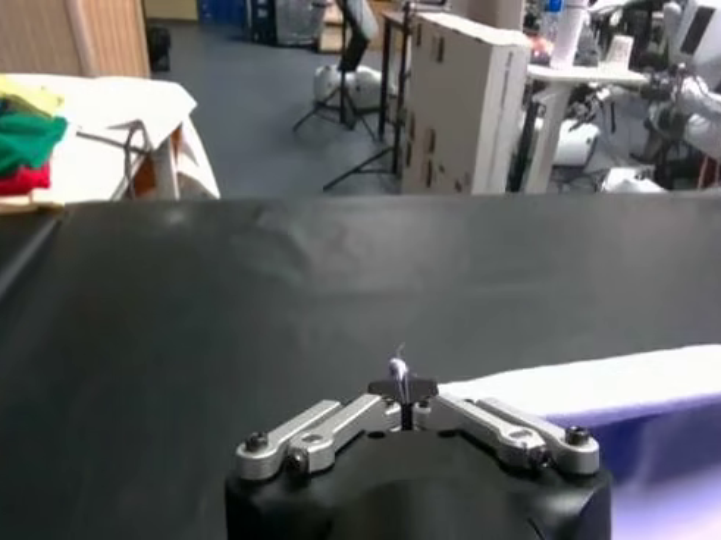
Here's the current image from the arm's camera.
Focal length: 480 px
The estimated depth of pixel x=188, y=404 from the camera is 33 cm.
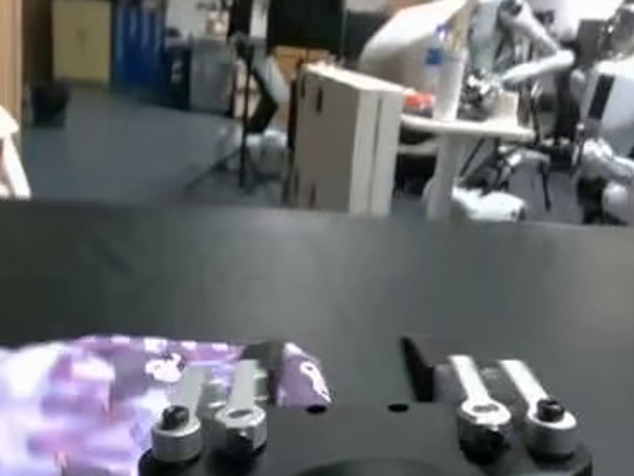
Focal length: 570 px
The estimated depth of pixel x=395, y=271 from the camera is 52 cm.
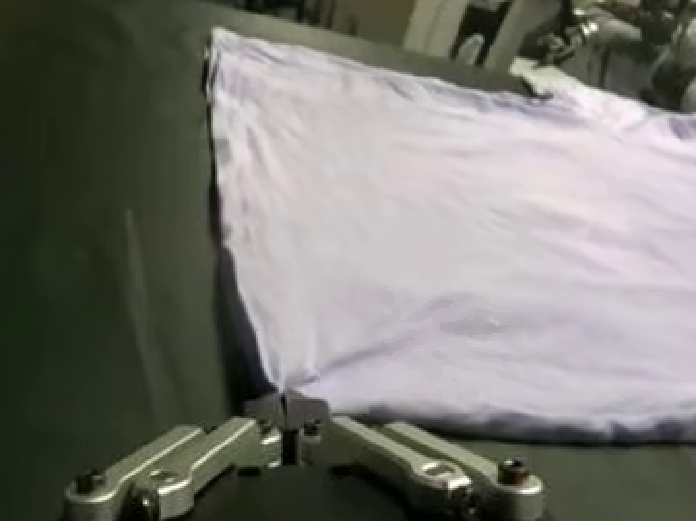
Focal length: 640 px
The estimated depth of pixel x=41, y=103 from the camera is 36 cm.
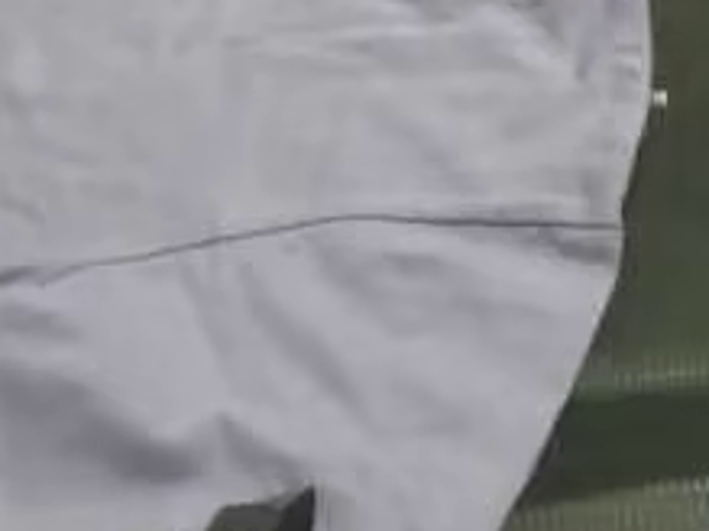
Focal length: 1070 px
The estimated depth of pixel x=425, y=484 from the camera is 26 cm.
